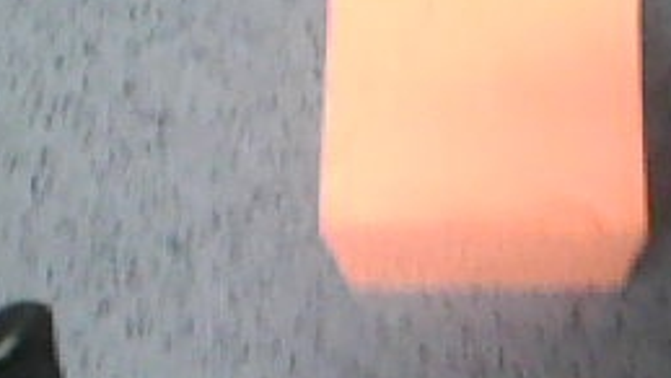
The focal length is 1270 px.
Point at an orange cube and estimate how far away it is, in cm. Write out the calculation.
Location: (485, 24)
Edges: (327, 98), (641, 98)
Span in pixels = 641 − 327 = 314 px
Actual span ≈ 5.8 cm
Depth = focal length × actual span ÷ span in pixels = 1270 × 5.8 ÷ 314 = 23.5 cm
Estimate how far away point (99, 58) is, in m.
0.302
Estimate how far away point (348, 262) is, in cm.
25.5
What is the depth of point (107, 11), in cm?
30.6
